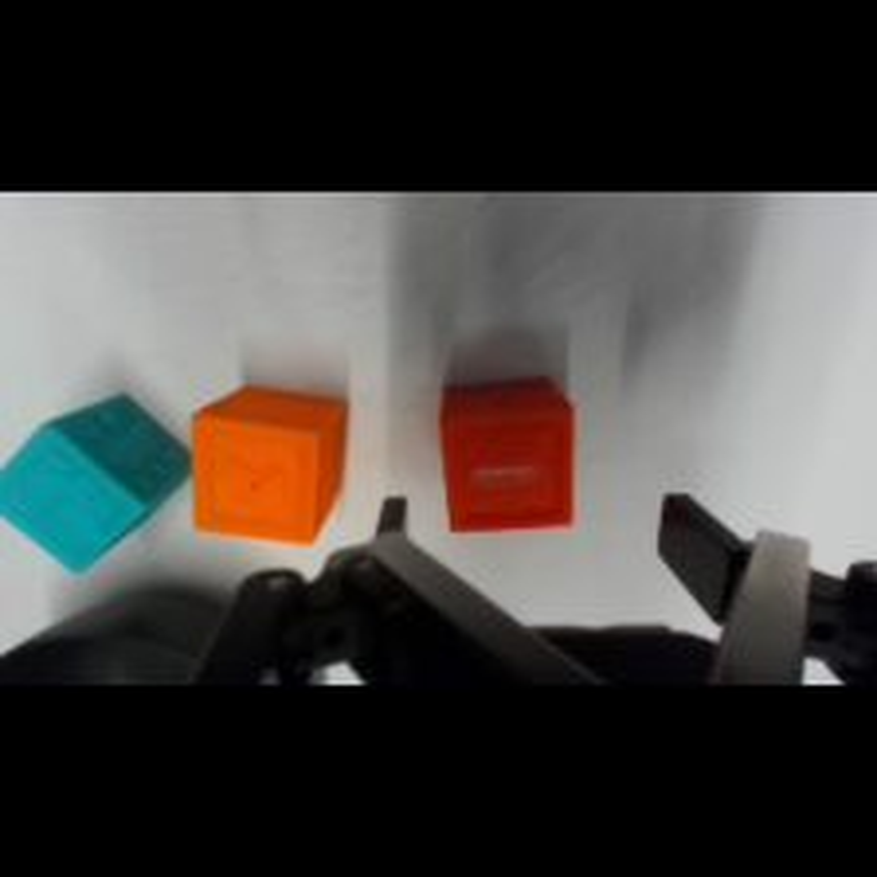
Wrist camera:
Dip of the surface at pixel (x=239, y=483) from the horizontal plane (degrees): 2
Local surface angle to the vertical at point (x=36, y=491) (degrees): 89
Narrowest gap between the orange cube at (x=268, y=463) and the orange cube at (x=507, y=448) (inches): 1.9
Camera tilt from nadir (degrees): 18
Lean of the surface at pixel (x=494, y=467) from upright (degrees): 89
